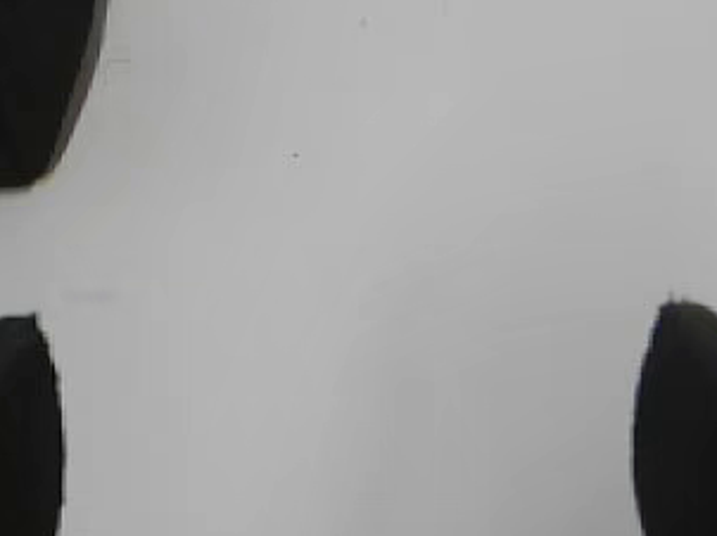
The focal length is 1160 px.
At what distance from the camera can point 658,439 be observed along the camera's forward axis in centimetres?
11.6

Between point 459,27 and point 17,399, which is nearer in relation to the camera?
point 17,399

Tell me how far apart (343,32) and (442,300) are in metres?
0.12

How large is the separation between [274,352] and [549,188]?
10.7cm

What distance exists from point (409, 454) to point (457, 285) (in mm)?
57

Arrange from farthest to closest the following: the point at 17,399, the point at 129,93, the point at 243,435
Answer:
the point at 129,93 → the point at 243,435 → the point at 17,399

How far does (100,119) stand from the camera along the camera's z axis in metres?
0.41

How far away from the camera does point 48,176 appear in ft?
1.31

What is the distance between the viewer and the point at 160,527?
337 millimetres

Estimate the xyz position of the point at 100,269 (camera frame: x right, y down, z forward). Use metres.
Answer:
(-0.083, 0.000, 0.380)

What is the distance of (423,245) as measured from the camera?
0.38 metres

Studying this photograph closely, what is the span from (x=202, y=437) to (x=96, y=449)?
0.03 metres

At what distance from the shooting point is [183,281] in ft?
1.23

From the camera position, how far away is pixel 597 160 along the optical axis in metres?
0.39

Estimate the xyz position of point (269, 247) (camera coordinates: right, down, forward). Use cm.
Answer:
(-2.9, -0.7, 38.0)

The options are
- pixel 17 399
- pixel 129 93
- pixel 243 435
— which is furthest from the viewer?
pixel 129 93

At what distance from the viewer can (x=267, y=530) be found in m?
0.34

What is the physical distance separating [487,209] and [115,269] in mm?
123

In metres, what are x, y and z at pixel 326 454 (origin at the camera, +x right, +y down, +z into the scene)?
(-0.009, 0.054, 0.345)

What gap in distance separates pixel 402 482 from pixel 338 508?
0.064 feet

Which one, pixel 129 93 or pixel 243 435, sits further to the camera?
pixel 129 93

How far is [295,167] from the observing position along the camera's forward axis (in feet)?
1.30
